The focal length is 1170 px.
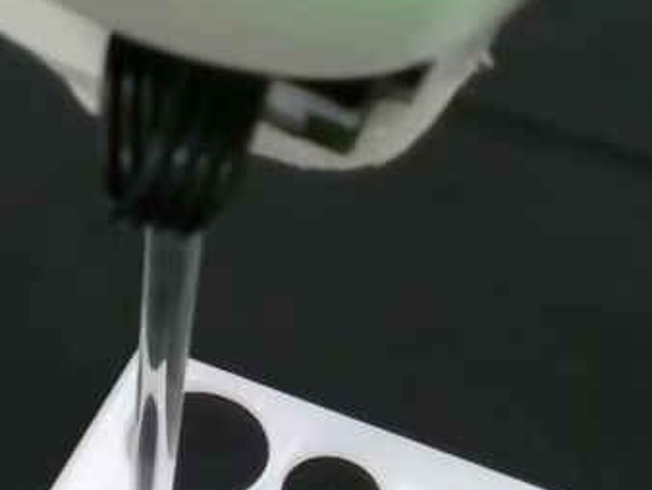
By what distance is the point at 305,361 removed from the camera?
37.8cm

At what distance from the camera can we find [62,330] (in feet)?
1.23

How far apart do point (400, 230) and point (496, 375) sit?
69 millimetres

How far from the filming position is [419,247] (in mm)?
422

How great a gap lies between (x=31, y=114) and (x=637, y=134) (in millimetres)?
238

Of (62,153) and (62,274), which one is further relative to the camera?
(62,153)

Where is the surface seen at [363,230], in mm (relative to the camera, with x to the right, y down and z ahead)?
(13, -5, 425)

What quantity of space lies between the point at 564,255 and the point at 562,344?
0.04 meters

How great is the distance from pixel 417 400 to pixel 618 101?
187 millimetres

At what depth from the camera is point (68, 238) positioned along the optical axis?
15.82 inches

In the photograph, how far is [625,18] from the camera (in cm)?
54.1

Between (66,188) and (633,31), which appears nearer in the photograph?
(66,188)

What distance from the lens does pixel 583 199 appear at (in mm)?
452

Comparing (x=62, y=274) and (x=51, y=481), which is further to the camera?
(x=62, y=274)

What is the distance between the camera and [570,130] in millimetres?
481

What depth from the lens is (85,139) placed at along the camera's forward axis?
43.8cm

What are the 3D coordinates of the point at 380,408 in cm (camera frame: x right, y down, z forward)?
(1.7, 5.1, 37.0)
